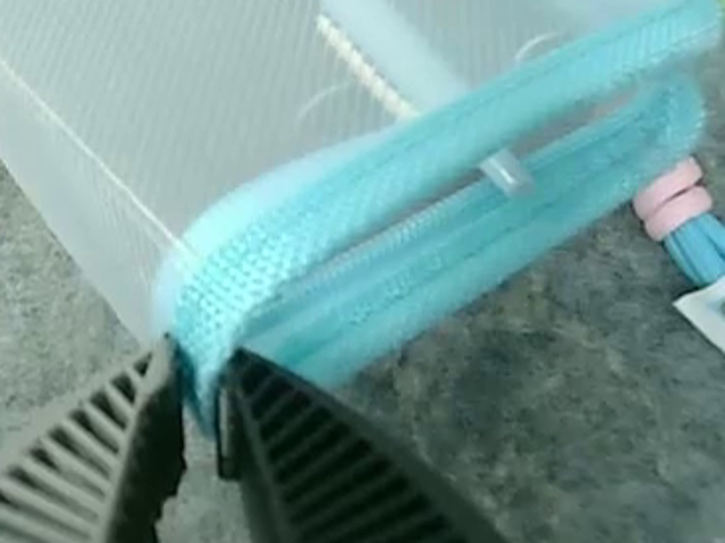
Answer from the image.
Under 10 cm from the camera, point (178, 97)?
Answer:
nope
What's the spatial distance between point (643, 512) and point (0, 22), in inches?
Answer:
6.4 in
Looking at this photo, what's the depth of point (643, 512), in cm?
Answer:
16.5 cm
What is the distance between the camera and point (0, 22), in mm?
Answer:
189 mm
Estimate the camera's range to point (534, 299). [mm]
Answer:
176 mm
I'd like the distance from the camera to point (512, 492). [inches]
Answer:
6.5 in
